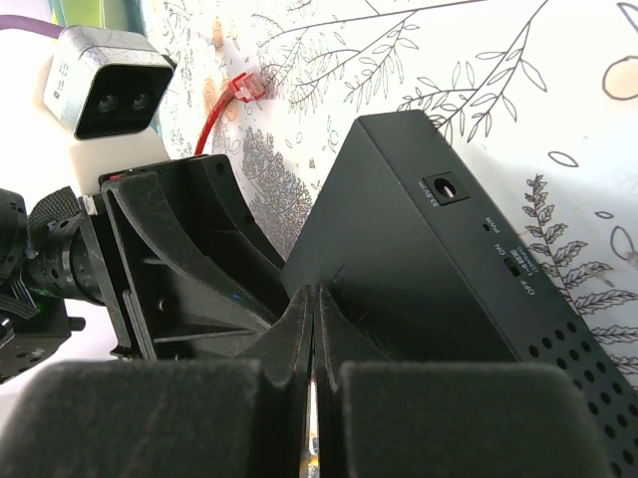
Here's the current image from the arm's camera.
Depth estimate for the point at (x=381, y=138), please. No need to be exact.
around 11cm
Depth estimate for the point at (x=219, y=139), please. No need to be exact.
around 29cm
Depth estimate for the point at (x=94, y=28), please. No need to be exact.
around 16cm
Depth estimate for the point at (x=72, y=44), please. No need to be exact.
around 16cm
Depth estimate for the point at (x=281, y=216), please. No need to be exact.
around 23cm
